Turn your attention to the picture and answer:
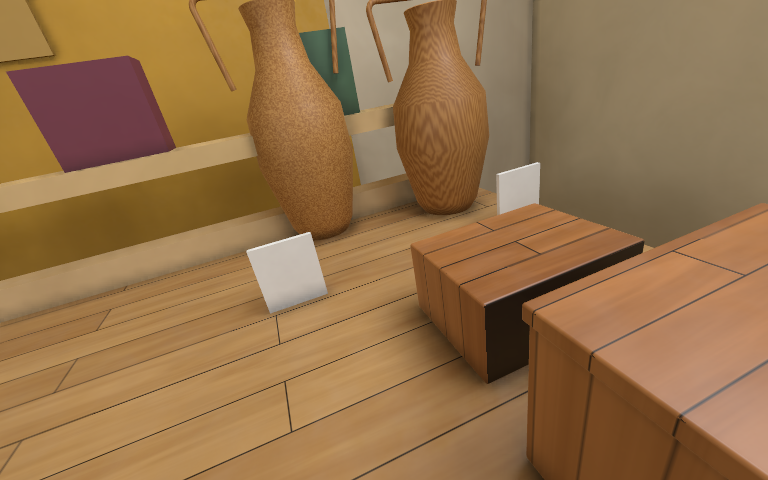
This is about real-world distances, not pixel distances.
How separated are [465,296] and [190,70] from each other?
128.9cm

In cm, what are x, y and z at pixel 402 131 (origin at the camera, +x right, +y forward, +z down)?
(4.9, 87.5, -28.5)

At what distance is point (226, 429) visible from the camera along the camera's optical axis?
17.29 inches

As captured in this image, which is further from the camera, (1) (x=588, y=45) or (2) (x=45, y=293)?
(1) (x=588, y=45)

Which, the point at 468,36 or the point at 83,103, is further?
the point at 468,36

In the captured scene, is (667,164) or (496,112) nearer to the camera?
(667,164)

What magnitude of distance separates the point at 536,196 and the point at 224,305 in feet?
2.56

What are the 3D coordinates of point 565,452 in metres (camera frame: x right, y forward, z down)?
(0.152, 0.278, 0.178)

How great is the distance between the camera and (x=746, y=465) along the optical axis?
0.15 meters

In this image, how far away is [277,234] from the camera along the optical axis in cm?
99.4

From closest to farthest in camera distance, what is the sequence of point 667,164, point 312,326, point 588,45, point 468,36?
1. point 312,326
2. point 667,164
3. point 588,45
4. point 468,36

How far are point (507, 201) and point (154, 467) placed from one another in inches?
31.42

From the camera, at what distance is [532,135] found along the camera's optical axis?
1.85m

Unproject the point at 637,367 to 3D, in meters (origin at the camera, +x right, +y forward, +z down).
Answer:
(0.151, 0.197, 0.076)

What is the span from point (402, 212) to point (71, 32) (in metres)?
1.18

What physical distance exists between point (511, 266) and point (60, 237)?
61.33 inches

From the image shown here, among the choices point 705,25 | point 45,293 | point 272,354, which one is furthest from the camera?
point 705,25

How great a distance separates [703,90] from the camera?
1105 millimetres

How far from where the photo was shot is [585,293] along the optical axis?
26.4cm

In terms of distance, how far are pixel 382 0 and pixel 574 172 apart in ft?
4.37

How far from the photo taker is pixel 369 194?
1.05 metres

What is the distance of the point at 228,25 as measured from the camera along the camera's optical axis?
3.854ft

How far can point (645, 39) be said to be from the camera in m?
1.22
